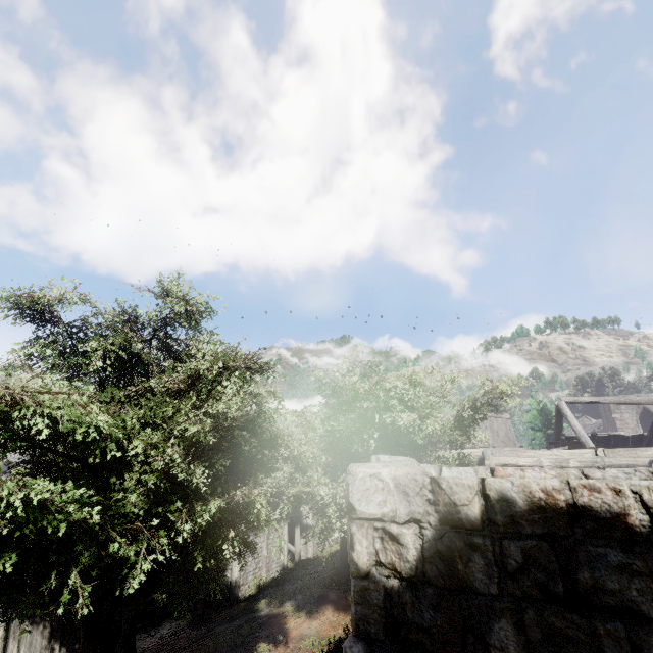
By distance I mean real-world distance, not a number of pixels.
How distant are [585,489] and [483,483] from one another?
26.8 inches

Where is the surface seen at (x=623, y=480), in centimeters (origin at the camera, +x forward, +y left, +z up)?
(233, -212, -110)

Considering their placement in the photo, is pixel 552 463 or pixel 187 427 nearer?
pixel 187 427

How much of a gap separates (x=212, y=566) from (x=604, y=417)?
5063cm

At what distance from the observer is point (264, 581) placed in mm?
19703

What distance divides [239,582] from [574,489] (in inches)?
835

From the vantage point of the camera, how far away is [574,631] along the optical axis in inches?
85.4

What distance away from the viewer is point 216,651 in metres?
12.0

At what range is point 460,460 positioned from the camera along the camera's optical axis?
14141mm

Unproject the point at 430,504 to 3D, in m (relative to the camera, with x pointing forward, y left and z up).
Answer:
(2.75, -0.87, -1.50)

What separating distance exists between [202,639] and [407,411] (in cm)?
1303

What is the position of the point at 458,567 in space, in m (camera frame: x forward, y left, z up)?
(2.53, -1.02, -1.87)

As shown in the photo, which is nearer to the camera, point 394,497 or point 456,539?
point 456,539

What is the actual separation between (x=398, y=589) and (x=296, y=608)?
582 inches

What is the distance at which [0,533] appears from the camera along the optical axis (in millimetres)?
3840

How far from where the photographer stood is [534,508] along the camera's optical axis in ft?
8.12

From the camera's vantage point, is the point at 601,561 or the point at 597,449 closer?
the point at 601,561

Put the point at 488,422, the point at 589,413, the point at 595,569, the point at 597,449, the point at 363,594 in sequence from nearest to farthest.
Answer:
the point at 595,569 < the point at 363,594 < the point at 597,449 < the point at 488,422 < the point at 589,413

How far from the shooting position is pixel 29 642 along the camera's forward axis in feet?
34.4

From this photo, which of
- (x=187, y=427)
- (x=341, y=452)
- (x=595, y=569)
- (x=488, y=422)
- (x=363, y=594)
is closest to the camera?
(x=595, y=569)

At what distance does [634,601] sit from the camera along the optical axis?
2.11m

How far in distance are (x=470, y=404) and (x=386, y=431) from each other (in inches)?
125

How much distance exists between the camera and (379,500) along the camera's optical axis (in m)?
2.88
